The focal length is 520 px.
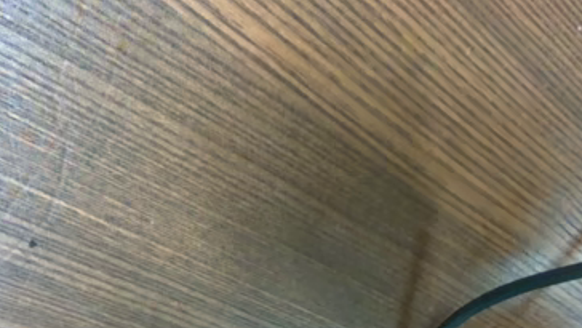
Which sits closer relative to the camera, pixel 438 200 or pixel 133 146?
pixel 133 146

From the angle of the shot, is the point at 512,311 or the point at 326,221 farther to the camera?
the point at 512,311

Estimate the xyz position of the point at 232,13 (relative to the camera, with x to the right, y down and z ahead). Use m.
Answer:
(-0.014, -0.037, 0.135)

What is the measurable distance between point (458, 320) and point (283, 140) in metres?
0.09

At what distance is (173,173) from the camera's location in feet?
0.46

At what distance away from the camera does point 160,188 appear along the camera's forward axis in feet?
0.46

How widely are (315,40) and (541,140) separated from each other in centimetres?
8.3

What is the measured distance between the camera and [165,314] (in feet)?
0.48

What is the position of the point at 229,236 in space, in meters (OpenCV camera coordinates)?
(-0.017, 0.020, 0.147)

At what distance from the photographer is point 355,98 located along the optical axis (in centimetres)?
14.7

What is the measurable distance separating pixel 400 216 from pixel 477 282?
4.1cm

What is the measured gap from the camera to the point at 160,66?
0.13 metres

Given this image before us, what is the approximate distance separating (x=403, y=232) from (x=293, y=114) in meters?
0.05

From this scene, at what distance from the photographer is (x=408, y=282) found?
165mm

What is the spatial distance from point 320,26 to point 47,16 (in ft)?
0.21

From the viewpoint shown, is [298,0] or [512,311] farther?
[512,311]

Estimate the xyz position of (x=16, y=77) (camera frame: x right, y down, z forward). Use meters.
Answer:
(-0.063, -0.020, 0.127)

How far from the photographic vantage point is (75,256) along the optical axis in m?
0.14

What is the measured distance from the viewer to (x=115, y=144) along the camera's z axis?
0.14 metres

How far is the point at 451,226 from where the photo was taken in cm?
16.5

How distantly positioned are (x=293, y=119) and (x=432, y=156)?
0.05 m
